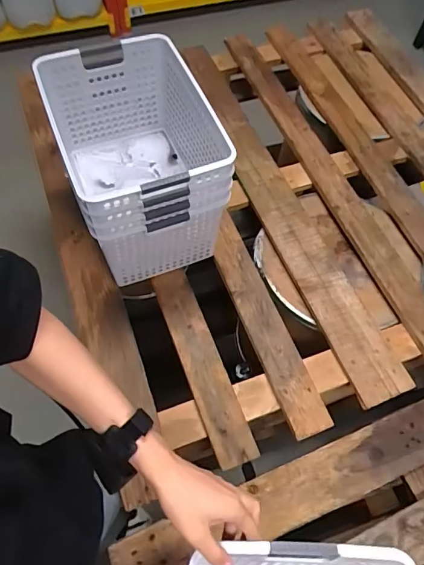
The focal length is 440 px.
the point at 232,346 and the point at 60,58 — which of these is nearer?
the point at 60,58

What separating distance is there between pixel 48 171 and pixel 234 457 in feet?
2.610

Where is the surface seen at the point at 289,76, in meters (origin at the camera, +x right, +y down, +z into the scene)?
(0.249, -0.667, 1.411)

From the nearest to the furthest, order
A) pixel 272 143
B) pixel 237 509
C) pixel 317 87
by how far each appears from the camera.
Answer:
pixel 237 509 → pixel 317 87 → pixel 272 143

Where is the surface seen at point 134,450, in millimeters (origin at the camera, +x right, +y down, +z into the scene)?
(-76, 165, 429)

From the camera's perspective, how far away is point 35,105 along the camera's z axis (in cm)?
118.9

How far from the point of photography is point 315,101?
47.03 inches

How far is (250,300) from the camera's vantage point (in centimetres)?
91.7

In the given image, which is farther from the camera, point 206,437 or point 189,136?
point 189,136

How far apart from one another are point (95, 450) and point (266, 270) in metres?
0.601

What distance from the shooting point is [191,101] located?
2.603 ft

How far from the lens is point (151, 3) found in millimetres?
2203

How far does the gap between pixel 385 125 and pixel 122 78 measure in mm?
777

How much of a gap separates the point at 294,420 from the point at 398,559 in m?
0.331

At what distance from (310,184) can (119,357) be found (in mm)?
618

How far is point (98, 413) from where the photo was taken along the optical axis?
0.431 metres

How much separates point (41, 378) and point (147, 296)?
1024 mm

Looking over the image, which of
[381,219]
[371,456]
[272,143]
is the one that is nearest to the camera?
[371,456]

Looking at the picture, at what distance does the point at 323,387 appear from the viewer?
862 millimetres

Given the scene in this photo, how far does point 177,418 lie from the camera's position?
0.812 meters

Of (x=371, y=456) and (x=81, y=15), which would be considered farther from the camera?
(x=81, y=15)

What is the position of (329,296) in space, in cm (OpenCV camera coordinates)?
(24.6, 2.8, 91.4)

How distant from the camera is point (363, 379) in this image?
83.4 cm
